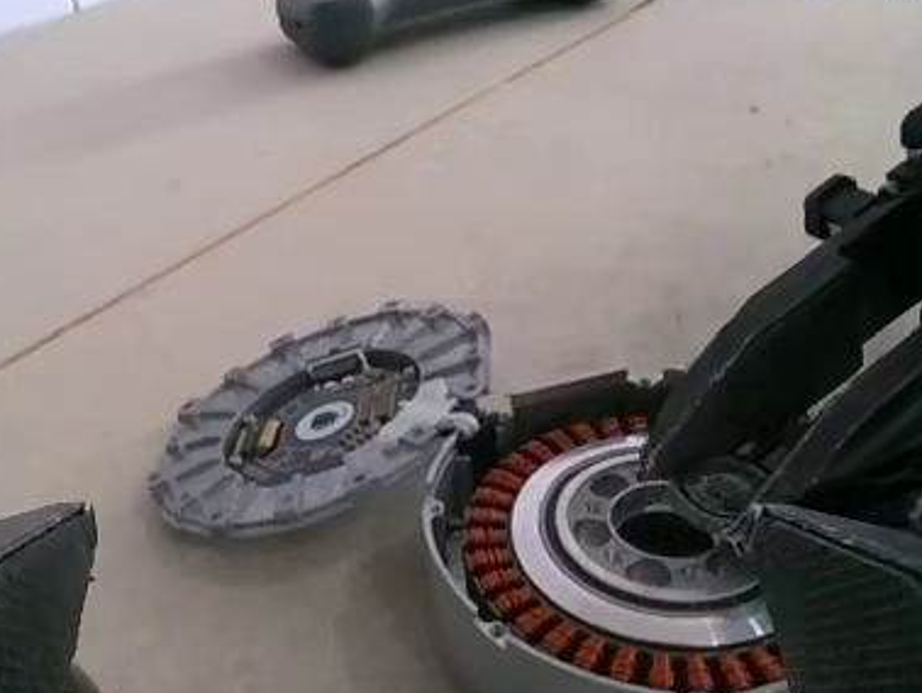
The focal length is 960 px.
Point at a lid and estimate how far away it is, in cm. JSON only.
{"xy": [350, 403], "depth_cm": 23.4}
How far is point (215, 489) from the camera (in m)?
0.22
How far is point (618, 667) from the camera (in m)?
0.15
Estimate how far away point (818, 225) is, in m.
0.21
